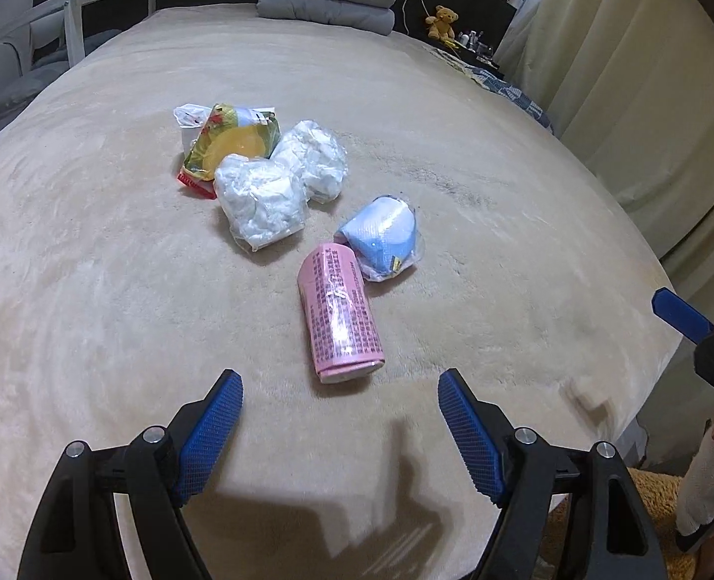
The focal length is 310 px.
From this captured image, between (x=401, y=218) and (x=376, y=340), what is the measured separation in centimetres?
8.1

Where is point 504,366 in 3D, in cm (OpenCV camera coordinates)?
(9.9, 5.0, 18.5)

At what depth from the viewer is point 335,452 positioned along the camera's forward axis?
0.129m

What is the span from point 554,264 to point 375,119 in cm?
24.6

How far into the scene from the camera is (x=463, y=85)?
2.392 ft

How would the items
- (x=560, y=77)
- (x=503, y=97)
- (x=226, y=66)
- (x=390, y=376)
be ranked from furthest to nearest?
1. (x=560, y=77)
2. (x=503, y=97)
3. (x=226, y=66)
4. (x=390, y=376)

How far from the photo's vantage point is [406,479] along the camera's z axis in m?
0.132

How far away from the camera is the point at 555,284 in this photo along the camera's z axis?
24.5 cm

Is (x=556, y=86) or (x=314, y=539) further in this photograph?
(x=556, y=86)

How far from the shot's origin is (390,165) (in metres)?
0.259

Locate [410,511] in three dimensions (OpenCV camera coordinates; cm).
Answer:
(2.8, 11.1, 12.3)

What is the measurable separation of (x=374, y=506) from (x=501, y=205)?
0.291 m

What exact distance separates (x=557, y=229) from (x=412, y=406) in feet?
0.986

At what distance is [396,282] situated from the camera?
19.1 cm

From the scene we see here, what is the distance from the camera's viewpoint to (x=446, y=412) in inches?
4.20

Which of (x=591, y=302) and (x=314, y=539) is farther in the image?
(x=591, y=302)

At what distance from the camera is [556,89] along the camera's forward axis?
1151 mm

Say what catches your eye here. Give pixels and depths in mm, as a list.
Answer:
- beige bed cover (94, 286): 123 mm
- pink wrapped roll (340, 313): 135 mm
- yellow snack packet (228, 147): 160 mm
